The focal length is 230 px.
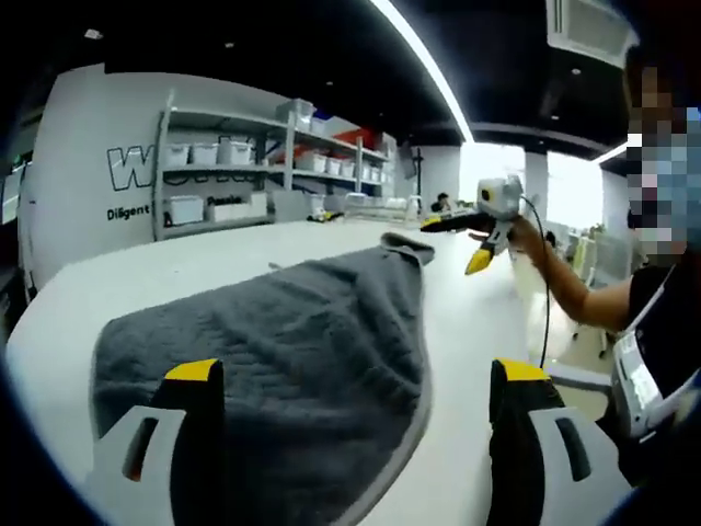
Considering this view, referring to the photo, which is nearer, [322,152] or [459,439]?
[459,439]

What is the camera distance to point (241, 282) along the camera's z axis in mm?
354

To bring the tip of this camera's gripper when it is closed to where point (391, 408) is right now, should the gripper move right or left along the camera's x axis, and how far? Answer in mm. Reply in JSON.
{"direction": "right", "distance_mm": 27}

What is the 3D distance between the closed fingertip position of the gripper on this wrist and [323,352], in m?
0.080

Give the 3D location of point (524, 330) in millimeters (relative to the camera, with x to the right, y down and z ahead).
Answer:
(213, 86, 228)

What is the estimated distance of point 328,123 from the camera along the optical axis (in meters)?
3.819

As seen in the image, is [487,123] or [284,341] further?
[487,123]

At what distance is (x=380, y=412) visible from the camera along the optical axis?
0.130m

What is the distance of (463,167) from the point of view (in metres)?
5.254

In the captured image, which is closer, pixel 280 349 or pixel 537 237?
pixel 280 349

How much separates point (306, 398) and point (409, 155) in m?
2.445

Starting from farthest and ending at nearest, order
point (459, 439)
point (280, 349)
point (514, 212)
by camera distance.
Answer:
point (514, 212) > point (280, 349) > point (459, 439)

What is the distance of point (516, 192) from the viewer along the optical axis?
1.010ft

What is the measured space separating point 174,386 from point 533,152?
6.806 m

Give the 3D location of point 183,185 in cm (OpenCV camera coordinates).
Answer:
(-194.9, -86.5, 199.7)

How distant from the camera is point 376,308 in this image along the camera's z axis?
0.831 ft

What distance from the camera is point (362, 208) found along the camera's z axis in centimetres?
144.1

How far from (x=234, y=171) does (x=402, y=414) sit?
3046mm

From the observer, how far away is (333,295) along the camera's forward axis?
322 millimetres

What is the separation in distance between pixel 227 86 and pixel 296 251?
3.101 meters

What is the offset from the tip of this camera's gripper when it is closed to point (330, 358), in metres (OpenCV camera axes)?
(-0.019, 0.032, 0.061)

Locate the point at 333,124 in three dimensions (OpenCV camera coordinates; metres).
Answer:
(-0.429, -2.677, 3.948)

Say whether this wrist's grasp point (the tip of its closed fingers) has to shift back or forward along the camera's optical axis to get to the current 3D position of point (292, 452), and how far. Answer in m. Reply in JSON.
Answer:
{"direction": "back", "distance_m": 0.030}

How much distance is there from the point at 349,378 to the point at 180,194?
282.0 cm

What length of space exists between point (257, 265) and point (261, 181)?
2.858 m

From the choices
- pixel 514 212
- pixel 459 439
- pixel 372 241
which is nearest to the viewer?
pixel 459 439

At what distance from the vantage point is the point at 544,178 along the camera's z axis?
412.0 centimetres
